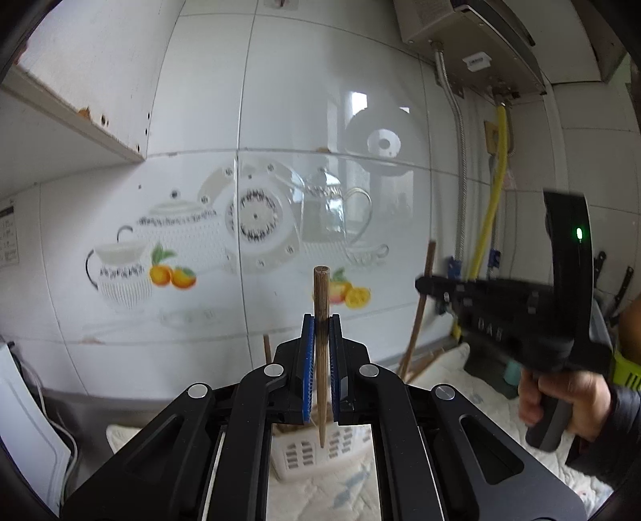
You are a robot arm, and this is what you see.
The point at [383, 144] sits 35.5cm from the camera.
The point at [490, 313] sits 12.7cm from the camera.
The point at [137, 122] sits 18.0cm from the camera.
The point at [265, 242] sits 31.5cm from the camera.
